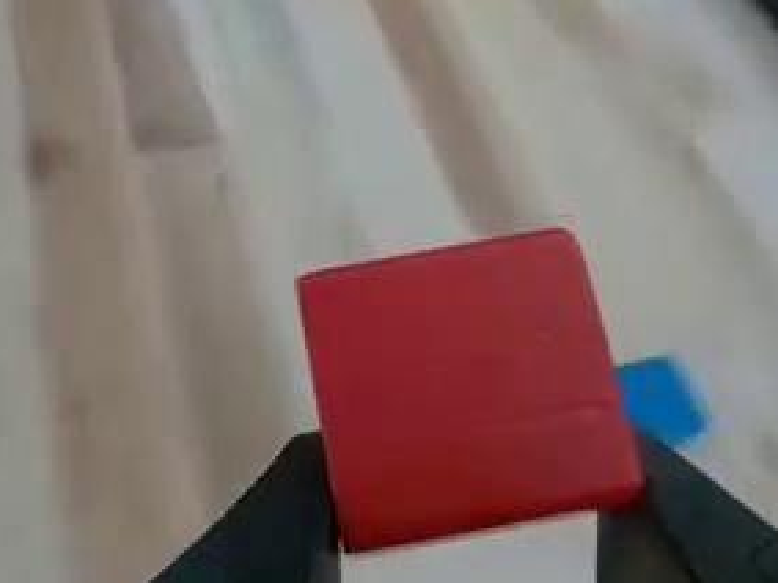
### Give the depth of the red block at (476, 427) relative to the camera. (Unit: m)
0.092

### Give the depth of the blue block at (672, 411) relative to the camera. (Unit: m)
0.315

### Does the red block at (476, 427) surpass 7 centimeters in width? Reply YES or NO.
NO

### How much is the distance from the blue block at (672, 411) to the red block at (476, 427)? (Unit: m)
0.245

